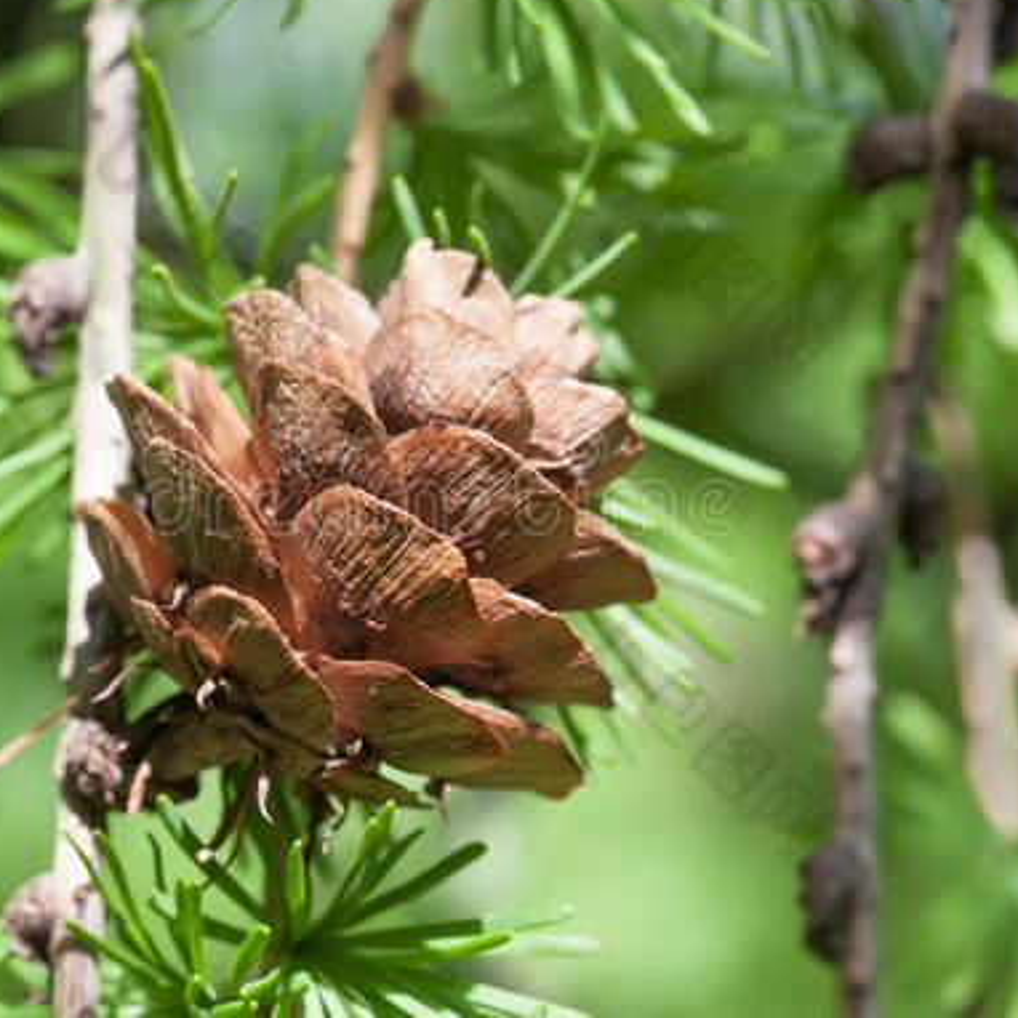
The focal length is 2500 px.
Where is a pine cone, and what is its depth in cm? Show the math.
Location: (377, 534)
Edges: (185, 779), (531, 299)
Span in pixels = √((531 − 185)² + (779 − 299)²) = 592 px
True span ≈ 2.8 cm
Depth = focal length × true span / span in pixels = 2500 × 2.8 / 592 = 11.8 cm
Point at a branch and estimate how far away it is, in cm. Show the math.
Location: (982, 632)
Edges: (950, 398), (1008, 835)
Span in pixels = √((1008 − 950)² + (835 − 398)²) = 441 px
True span ≈ 3.1 cm
Depth = focal length × true span / span in pixels = 2500 × 3.1 / 441 = 17.6 cm
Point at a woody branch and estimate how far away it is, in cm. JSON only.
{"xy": [371, 129], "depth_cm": 13.6}
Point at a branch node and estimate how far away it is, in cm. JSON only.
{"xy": [827, 563], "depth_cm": 13.7}
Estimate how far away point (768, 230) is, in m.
0.19
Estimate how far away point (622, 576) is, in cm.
12.1
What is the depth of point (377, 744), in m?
0.12
